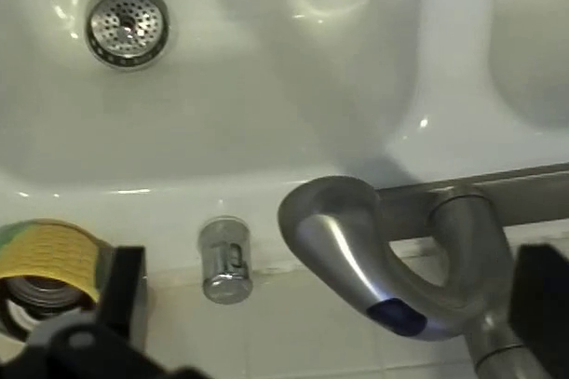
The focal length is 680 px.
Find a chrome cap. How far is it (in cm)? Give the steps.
Location: (224, 259)
Edge pixels: (222, 216), (228, 304)
Span in the image = √((228 - 222)² + (304 - 216)²) = 88 px
Actual span ≈ 7.5 cm
Distance from the camera = focal length · actual span / span in the image = 680 · 7.5 / 88 = 58.0 cm
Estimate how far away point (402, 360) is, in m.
0.55
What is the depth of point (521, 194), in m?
0.56
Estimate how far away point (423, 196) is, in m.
0.56
